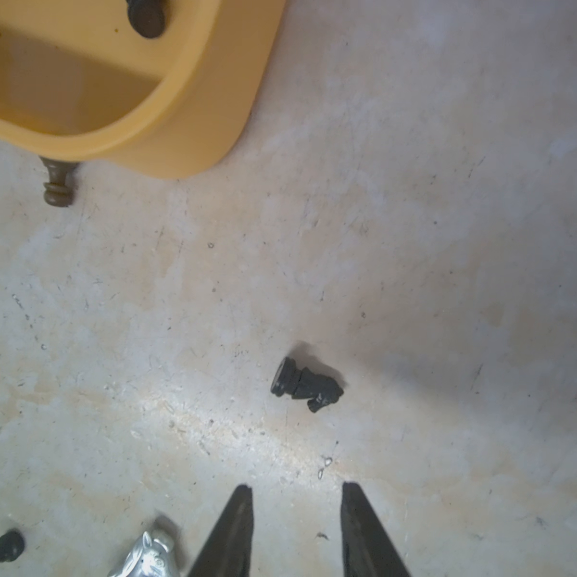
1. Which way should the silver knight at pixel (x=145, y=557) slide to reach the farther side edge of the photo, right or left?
Right
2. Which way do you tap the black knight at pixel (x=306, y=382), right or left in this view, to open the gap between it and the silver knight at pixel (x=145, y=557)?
Right
